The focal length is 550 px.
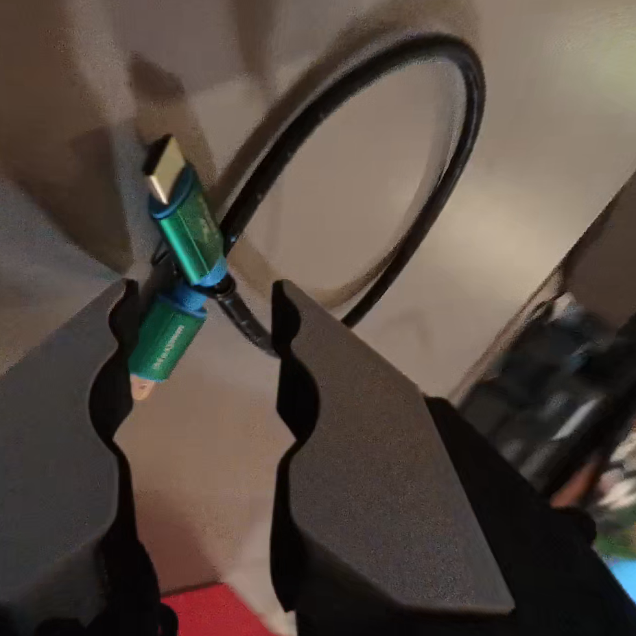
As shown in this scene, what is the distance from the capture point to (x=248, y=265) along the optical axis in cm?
19.2

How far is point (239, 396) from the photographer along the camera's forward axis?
0.243 m

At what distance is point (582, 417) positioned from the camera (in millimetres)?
591

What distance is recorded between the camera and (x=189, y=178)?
0.131 meters

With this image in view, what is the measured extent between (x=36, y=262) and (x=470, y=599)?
0.367 feet

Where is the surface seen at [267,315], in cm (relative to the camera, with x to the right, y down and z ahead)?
(-2.2, -0.1, 22.0)

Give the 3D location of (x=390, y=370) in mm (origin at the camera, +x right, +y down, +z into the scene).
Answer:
(12, 10, 106)

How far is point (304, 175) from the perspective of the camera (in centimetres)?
18.7

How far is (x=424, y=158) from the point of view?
9.60 inches

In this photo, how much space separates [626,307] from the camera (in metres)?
0.640

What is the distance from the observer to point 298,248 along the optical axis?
0.210m

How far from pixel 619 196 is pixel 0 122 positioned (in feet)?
2.095

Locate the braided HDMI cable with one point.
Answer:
(474, 118)
